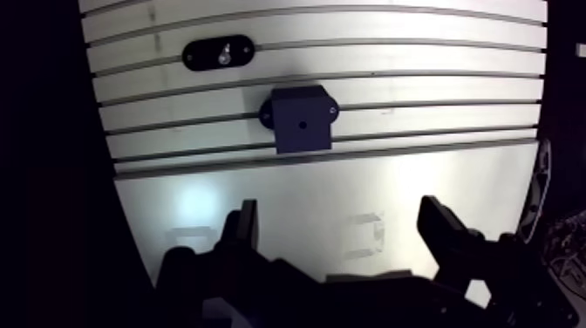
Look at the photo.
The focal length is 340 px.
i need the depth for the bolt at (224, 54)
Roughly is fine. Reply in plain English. Relative to the camera, the bolt at (224, 54) sits at a depth of 18 inches.
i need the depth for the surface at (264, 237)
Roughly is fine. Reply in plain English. Relative to the camera, the surface at (264, 237) sits at a depth of 23 inches.
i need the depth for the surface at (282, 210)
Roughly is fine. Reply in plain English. Relative to the camera, the surface at (282, 210) sits at a depth of 22 inches.
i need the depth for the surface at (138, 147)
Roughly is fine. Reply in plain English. Relative to the camera, the surface at (138, 147) sits at a depth of 20 inches.
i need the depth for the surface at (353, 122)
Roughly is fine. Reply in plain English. Relative to the camera, the surface at (353, 122) sits at a depth of 20 inches.
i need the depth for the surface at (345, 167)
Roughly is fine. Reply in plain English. Relative to the camera, the surface at (345, 167) sits at a depth of 21 inches.
